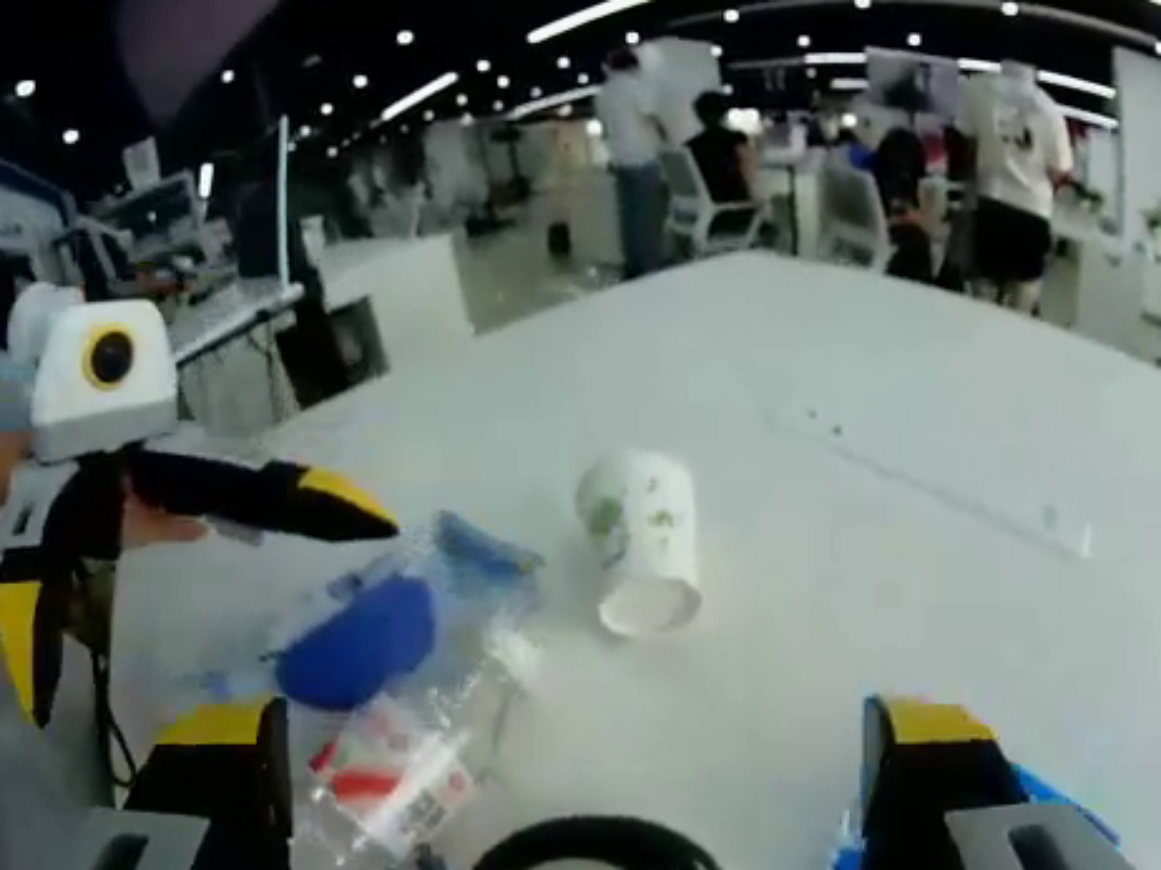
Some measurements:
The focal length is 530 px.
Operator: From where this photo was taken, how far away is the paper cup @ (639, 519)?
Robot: 26.7 centimeters.
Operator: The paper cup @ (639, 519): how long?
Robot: 10.2 centimeters.
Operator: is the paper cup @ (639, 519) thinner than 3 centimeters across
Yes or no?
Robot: No.
